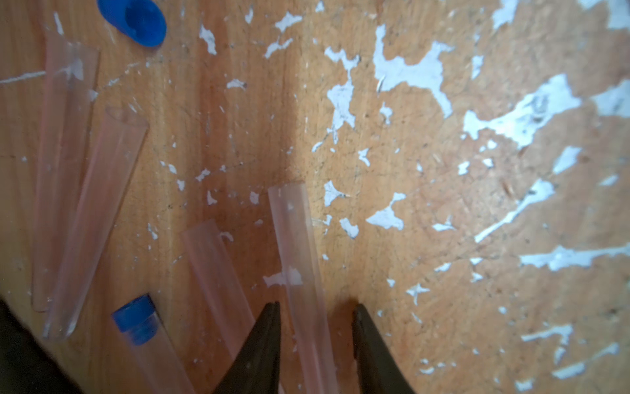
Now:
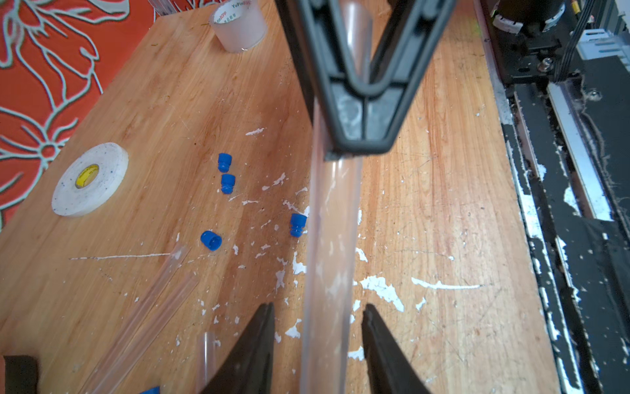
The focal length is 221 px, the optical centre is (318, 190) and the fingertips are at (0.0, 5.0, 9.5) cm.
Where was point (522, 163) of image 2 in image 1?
out of view
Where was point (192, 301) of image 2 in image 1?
[150, 166]
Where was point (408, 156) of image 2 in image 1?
out of view
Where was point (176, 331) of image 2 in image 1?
[144, 217]
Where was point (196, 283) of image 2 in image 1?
[143, 130]
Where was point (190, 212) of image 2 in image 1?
out of view
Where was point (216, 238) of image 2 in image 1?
[147, 14]
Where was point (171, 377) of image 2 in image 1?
[165, 281]
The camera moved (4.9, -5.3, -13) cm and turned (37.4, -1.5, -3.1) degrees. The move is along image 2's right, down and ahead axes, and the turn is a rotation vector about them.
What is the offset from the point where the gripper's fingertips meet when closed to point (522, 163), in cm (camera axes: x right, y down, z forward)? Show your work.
Match in image 1: out of view, so can't triangulate
Depth ≈ 21.0 cm
Right of the camera ≈ 19.4 cm
Down from the camera ≈ -2.4 cm
From the fingertips = (right, down, depth) - fingertips = (19.4, -2.4, 21.0) - (0.0, 5.0, 9.5) = (19.4, -7.4, 11.5) cm
Between the fingers? no
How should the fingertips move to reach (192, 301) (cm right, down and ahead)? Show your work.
Match in image 1: (150, 166)
Lens distortion: small
Corrected for the turn = (150, 166) rotated by (-37.4, 1.5, 3.1) degrees = (133, 311)
Shift in x = 133 - 192 = -59 px
Pixels from centre = 133 - 318 = -185 px
Depth = (focal length × move right - pixels from centre × move ahead) / shift = (221 × 4.9 - (-185) × (-13)) / (-59) = (1082.9 - 2405) / (-59) = -1322.1 / (-59) = 22.4 cm
Right of the camera ≈ -12.9 cm
Down from the camera ≈ 10.6 cm
From the fingertips = (right, down, depth) - fingertips = (-12.9, 10.6, 22.4) - (0.0, 5.0, 9.5) = (-12.9, 5.6, 12.9) cm
Between the fingers? no
